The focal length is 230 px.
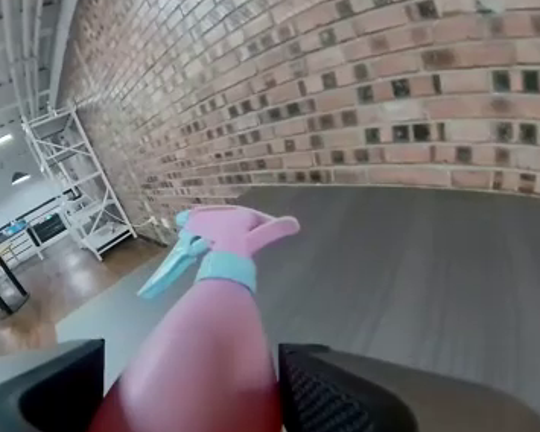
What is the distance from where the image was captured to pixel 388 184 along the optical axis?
29.43 inches

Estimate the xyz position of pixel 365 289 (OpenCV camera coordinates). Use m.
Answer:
(0.151, 0.109, 0.355)

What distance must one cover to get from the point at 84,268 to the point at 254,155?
2729 millimetres

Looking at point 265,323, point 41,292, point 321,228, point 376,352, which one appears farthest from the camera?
point 41,292

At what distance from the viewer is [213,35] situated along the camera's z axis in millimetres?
764

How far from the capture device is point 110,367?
10.36 inches

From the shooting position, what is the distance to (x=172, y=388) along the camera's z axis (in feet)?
0.177

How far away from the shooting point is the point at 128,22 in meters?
0.898

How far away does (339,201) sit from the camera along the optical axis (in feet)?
2.098

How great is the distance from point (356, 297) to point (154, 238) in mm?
2440

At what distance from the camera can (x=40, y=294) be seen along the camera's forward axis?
1.784 metres

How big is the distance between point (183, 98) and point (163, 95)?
17.9 cm

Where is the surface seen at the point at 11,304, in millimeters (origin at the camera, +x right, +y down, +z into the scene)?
(-3275, 1212, 1599)

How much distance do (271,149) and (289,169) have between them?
0.107 meters

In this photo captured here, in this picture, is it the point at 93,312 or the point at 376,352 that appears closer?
the point at 376,352

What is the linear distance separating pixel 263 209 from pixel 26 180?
18.013 ft

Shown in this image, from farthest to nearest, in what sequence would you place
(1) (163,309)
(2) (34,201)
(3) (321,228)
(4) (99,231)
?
(2) (34,201) > (4) (99,231) > (3) (321,228) > (1) (163,309)

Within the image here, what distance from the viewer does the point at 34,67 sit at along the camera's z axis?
4.883 feet

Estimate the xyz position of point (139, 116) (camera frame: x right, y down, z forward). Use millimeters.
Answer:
(-847, -710, 1321)

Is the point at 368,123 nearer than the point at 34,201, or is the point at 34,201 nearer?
the point at 368,123

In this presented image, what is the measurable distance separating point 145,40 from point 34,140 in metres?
2.036

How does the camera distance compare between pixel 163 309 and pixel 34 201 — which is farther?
pixel 34 201

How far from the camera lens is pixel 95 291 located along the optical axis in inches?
68.33
